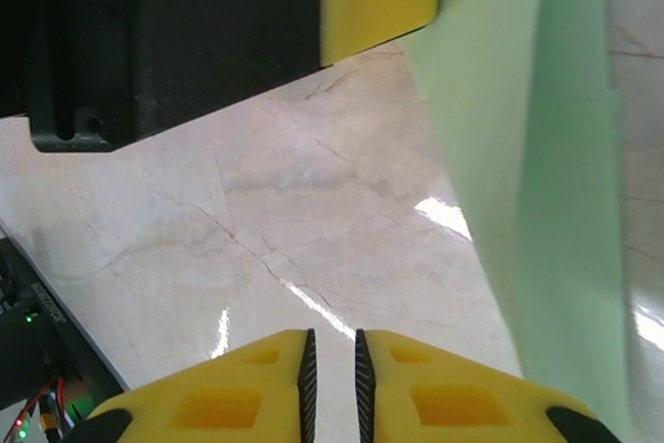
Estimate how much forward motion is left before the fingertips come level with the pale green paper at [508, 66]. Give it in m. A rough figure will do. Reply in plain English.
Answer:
To be level with the pale green paper at [508, 66], the gripper must still advance 0.04 meters.
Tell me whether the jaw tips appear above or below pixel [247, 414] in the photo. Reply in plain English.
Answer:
In the photo, the jaw tips are above pixel [247, 414].
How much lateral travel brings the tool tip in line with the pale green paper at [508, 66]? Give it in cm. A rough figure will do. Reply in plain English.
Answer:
To line the gripper up with the pale green paper at [508, 66], it needs to move 4 centimeters right.
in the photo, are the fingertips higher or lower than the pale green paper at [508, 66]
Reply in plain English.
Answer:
In the photo, the fingertips appear lower than the pale green paper at [508, 66].
